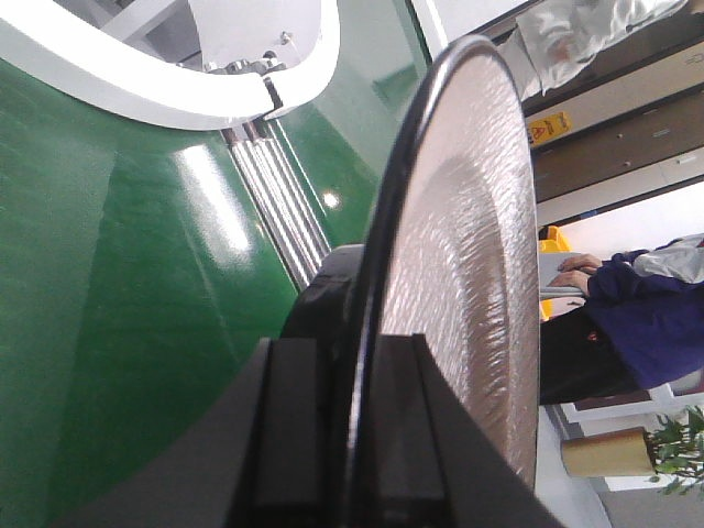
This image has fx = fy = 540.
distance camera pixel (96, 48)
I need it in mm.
353 mm
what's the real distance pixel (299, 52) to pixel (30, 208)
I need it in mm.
446 mm
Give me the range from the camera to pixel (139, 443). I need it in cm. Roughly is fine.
32 cm
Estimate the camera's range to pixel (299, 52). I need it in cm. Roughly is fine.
68 cm
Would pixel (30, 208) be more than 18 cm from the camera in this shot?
Yes
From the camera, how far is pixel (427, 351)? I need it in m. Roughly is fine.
0.10 m
